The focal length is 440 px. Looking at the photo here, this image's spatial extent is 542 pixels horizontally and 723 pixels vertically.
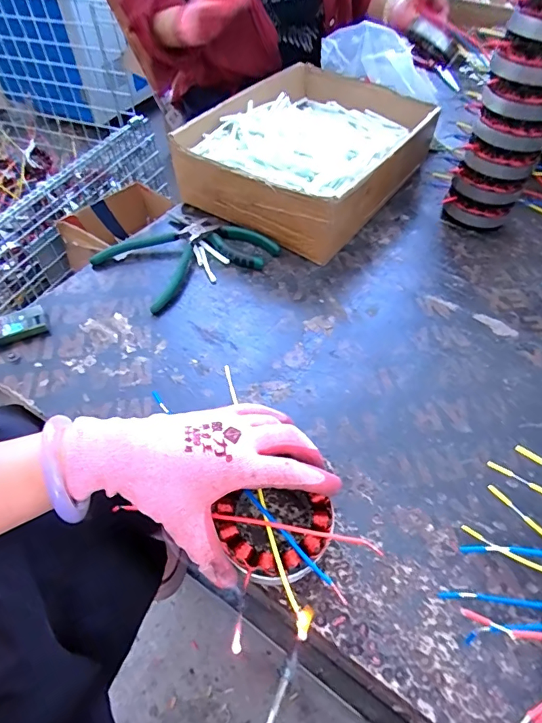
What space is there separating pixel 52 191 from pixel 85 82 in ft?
1.375

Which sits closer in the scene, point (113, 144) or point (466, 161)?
point (466, 161)

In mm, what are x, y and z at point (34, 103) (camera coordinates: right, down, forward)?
(-715, -780, 1330)

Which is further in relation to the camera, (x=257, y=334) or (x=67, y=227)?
(x=67, y=227)

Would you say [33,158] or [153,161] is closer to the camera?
[153,161]

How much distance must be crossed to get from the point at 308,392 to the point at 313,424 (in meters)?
0.036

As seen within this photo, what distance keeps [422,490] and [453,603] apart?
8.4cm

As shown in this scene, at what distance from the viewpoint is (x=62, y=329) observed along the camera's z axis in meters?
0.466

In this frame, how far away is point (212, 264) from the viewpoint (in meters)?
0.532

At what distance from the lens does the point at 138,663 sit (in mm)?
752

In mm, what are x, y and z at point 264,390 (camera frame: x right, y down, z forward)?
(-6, 28, 421)

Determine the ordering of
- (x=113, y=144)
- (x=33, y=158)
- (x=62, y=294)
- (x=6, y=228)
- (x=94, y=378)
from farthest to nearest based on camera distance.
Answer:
(x=33, y=158) → (x=113, y=144) → (x=6, y=228) → (x=62, y=294) → (x=94, y=378)

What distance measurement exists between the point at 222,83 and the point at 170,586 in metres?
0.952

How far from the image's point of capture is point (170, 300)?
0.496 meters

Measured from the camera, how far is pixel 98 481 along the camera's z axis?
0.269 m

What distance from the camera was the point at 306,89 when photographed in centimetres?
68.5

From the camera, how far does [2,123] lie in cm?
150.0

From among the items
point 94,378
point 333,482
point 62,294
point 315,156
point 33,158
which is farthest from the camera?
point 33,158

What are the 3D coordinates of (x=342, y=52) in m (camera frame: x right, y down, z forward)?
(0.110, -0.471, 0.671)

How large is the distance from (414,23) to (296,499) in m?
0.757

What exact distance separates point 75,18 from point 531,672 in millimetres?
1508

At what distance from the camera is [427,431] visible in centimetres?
39.8

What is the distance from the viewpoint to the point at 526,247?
574mm
